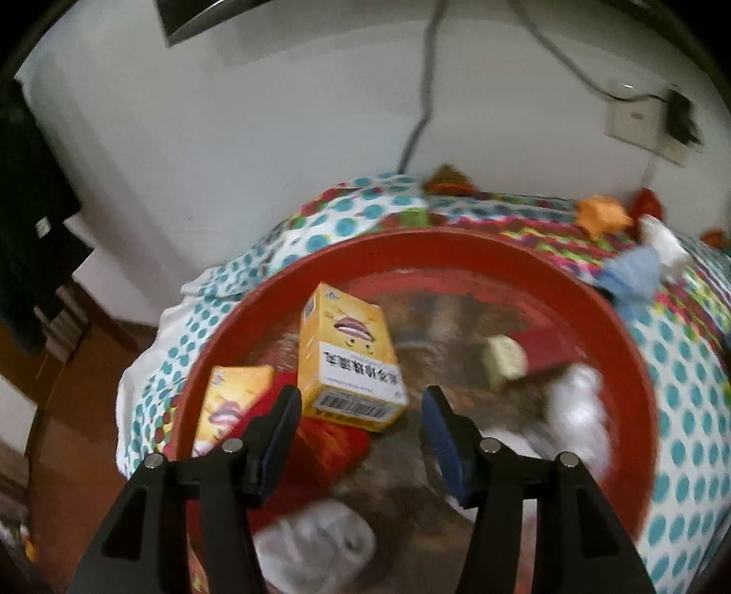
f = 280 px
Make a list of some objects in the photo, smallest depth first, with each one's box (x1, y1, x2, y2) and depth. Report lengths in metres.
1. white cloth: [526, 364, 611, 481]; 0.114 m
2. red cloth: [186, 372, 371, 543]; 0.131 m
3. yellow medicine box: [298, 283, 408, 431]; 0.139 m
4. yellow medicine box: [194, 366, 275, 456]; 0.170 m
5. polka dot cloth: [270, 174, 426, 274]; 0.301 m
6. polka dot cloth: [120, 225, 281, 477]; 0.523 m

